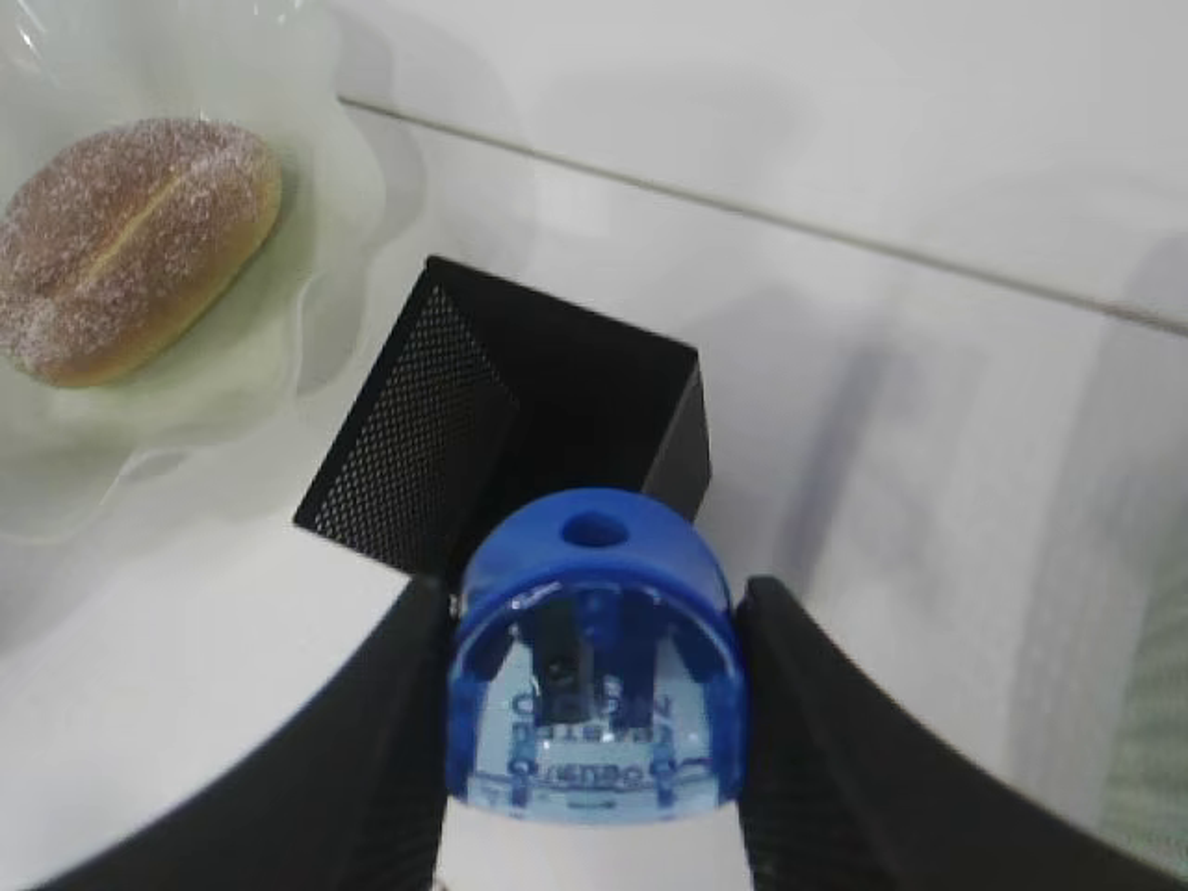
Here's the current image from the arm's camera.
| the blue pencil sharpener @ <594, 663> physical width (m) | 0.031 |
